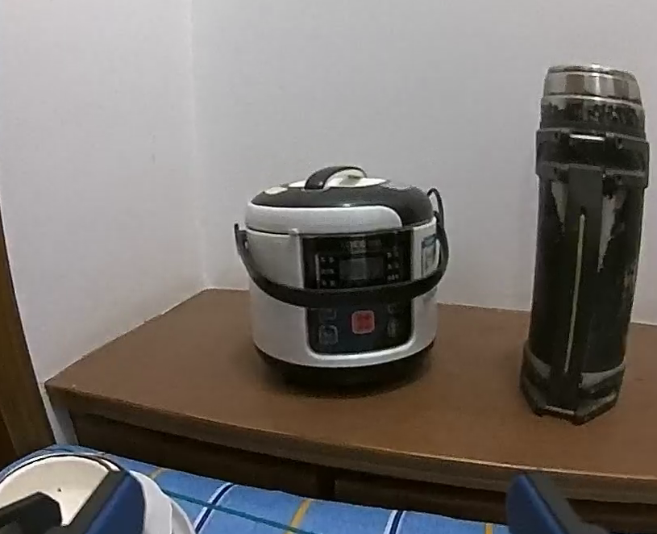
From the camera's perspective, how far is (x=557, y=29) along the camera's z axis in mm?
618

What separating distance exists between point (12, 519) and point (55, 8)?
621 mm

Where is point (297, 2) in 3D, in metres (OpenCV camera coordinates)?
(-0.048, -0.440, 0.730)

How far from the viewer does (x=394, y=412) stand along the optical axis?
464mm

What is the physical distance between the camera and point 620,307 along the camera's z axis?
408 millimetres

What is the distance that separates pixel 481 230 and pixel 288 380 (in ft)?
1.27

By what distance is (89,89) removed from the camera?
59.0cm

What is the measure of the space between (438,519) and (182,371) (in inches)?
13.73

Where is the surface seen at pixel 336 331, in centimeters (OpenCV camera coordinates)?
(0.8, 6.3, 47.6)

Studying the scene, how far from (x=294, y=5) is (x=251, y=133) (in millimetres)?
233

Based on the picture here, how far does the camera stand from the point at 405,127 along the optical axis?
73.0 cm

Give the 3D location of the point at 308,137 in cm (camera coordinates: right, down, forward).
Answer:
(-3.2, -21.0, 78.0)

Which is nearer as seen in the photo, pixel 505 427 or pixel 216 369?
pixel 505 427

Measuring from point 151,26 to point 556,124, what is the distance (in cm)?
61.9

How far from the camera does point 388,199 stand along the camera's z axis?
471mm

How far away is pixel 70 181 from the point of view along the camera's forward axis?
57.6 centimetres

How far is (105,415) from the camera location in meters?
0.51

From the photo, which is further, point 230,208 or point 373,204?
point 230,208

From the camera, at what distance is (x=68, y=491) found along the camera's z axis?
1.084 feet

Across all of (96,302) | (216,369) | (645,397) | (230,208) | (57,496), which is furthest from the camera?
(230,208)

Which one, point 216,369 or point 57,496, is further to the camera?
point 216,369

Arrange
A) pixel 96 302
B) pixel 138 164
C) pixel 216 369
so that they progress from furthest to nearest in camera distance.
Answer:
pixel 138 164 > pixel 96 302 > pixel 216 369

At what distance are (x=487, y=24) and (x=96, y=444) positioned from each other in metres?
0.79
